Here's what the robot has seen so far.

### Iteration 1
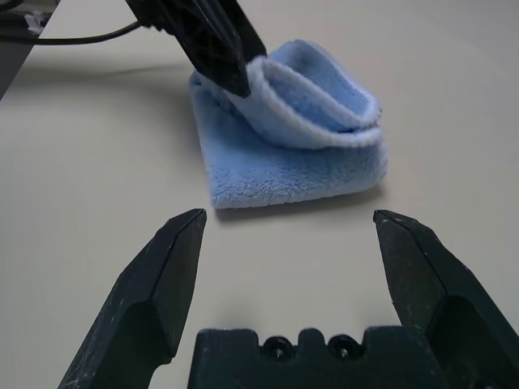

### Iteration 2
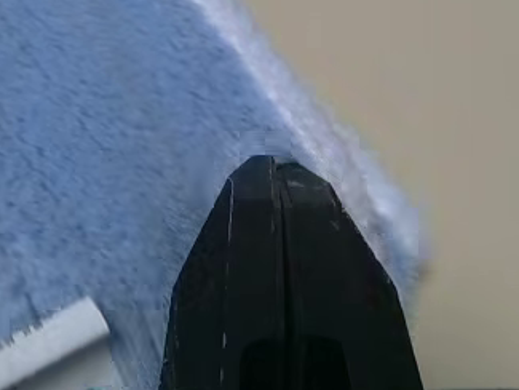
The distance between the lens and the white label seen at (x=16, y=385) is 100mm.
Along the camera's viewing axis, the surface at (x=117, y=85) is 133mm out.
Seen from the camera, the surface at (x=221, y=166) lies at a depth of 130mm.
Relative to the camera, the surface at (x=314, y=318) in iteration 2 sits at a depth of 82mm.
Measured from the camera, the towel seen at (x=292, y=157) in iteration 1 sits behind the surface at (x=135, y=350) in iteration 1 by 159mm.
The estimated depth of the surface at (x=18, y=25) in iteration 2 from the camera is 134mm.
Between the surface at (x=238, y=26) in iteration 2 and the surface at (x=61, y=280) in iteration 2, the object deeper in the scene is the surface at (x=238, y=26) in iteration 2.
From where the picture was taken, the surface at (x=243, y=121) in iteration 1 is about 254mm away.
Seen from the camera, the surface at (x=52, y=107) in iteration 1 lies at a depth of 271mm.
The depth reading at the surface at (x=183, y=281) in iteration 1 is 98mm.
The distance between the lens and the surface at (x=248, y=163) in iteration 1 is 226mm.
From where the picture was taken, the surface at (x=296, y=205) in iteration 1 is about 230mm away.
